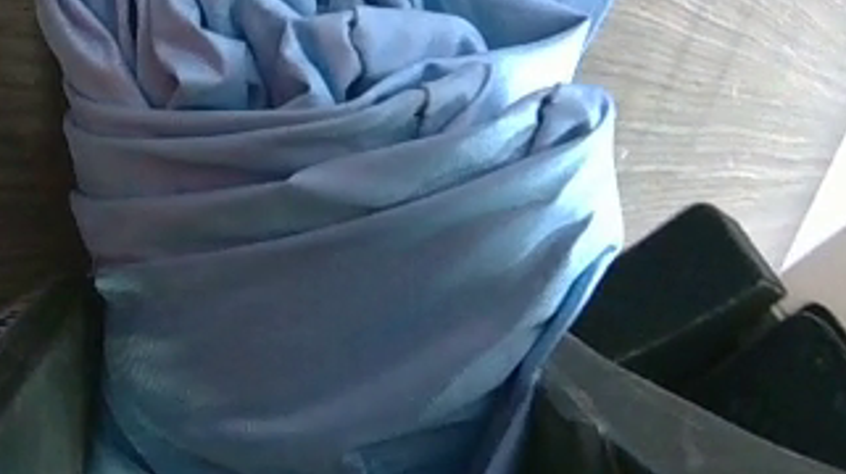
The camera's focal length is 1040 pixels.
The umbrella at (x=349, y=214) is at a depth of 10.5 centimeters.
